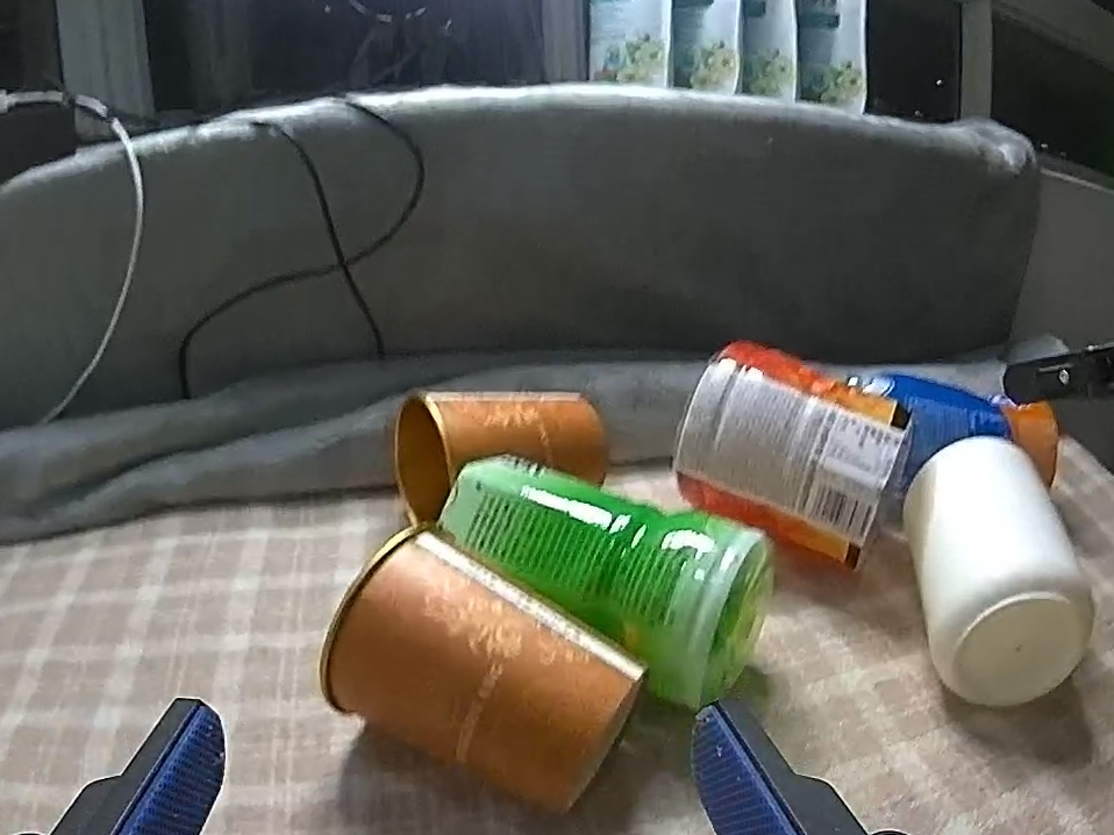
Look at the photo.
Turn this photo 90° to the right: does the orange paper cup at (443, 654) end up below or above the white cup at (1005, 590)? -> above
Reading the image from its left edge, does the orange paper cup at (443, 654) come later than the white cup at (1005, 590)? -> no
